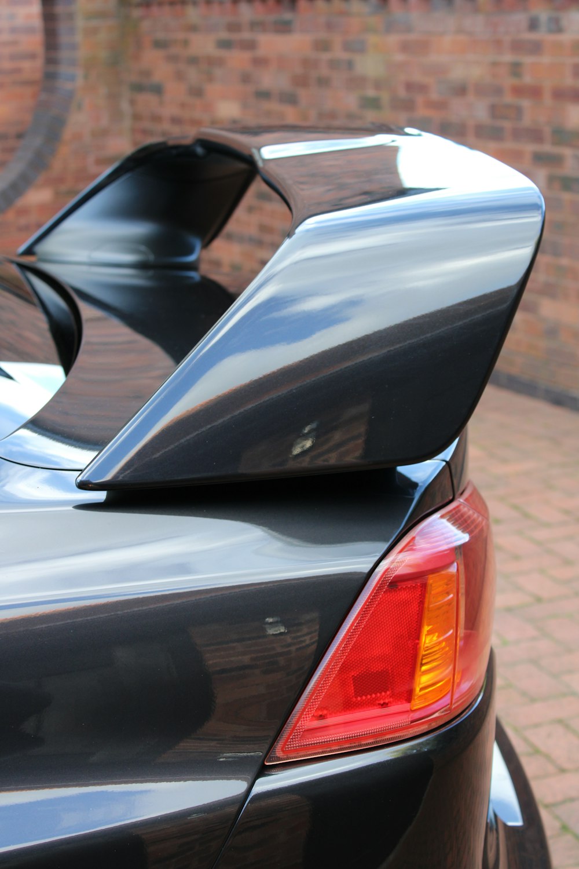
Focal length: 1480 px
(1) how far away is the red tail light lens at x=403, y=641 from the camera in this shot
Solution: 1.38 m
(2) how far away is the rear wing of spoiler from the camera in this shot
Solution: 1.39 m
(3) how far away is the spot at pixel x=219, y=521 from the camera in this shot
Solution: 1.39 m
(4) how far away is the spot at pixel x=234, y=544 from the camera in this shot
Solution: 1.37 m
